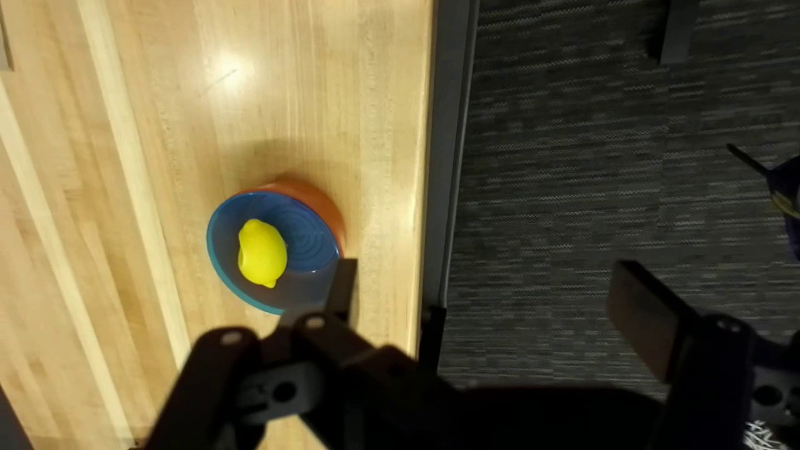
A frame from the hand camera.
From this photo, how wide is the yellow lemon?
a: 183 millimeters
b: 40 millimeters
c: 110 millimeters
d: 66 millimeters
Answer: b
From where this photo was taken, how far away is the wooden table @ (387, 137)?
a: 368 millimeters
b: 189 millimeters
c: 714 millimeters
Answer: a
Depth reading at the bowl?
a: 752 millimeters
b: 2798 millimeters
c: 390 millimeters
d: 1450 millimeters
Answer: c
